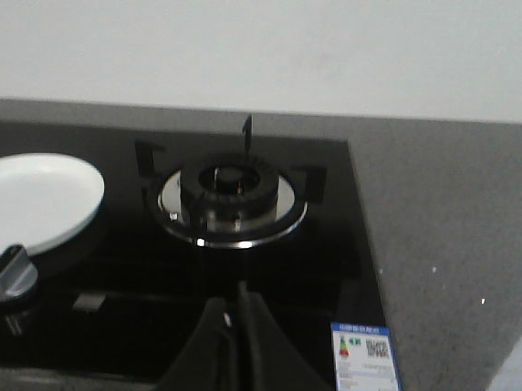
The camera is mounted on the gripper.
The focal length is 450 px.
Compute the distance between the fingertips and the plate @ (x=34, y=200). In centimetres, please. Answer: 44.5 cm.
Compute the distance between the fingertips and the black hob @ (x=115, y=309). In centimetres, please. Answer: 28.9 cm.
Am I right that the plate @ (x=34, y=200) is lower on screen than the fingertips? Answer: No.
